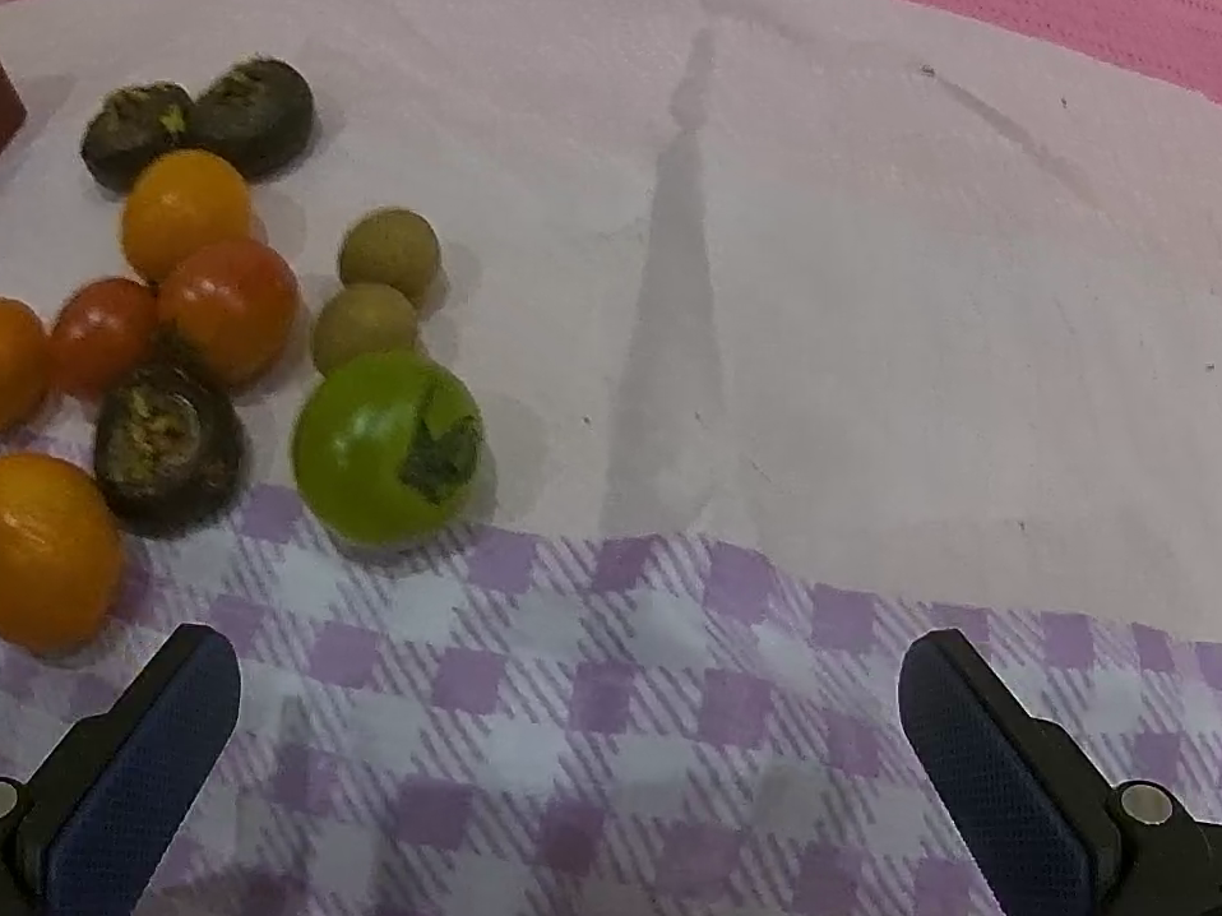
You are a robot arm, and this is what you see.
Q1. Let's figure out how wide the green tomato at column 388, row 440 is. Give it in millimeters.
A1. The green tomato at column 388, row 440 is approximately 33 mm in width.

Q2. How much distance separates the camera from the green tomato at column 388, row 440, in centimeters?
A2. The z-distance from the camera to the green tomato at column 388, row 440 is 12.9 cm.

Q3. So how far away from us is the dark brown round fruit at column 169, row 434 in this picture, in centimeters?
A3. Along the camera's viewing axis, the dark brown round fruit at column 169, row 434 is 14.3 cm out.

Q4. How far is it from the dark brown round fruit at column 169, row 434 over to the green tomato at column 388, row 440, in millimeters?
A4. The straight-line distance between the dark brown round fruit at column 169, row 434 and the green tomato at column 388, row 440 is 52 mm.

